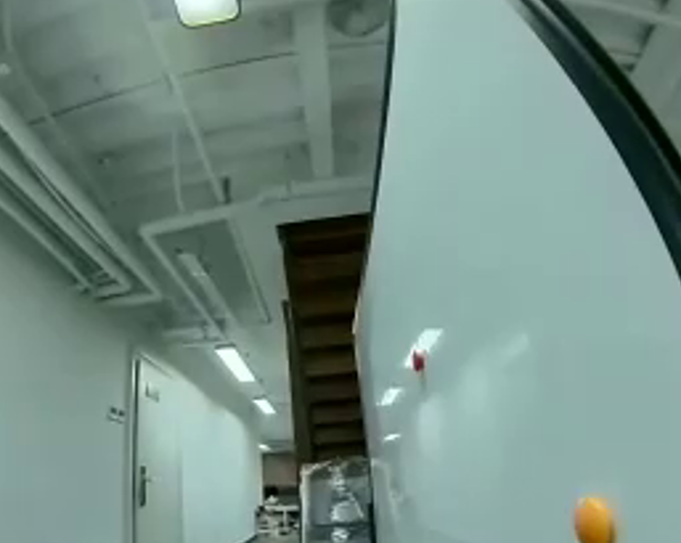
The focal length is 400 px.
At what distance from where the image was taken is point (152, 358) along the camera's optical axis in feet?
9.63

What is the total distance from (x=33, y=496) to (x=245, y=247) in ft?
5.87

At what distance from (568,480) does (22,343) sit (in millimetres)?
2167

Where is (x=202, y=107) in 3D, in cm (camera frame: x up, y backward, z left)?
(75.9, -173.4, 58.1)

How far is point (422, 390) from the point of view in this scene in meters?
0.57

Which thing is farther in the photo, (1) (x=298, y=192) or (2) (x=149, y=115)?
(1) (x=298, y=192)

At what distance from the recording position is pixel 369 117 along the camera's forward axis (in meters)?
1.98

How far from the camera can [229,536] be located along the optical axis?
12.967ft

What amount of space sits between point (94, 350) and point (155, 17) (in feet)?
6.37

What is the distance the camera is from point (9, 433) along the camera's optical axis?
4.285 ft

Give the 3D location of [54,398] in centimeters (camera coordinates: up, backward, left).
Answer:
(-62.3, -169.6, 151.3)

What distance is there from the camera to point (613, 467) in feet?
0.63

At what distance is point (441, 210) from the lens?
454mm

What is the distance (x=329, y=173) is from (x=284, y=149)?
0.911 ft

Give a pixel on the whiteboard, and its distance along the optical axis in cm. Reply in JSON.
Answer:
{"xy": [541, 340], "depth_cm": 27.6}

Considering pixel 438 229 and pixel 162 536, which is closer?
pixel 438 229

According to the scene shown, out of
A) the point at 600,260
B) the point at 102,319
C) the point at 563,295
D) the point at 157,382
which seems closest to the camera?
the point at 600,260

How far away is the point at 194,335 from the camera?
3236 mm
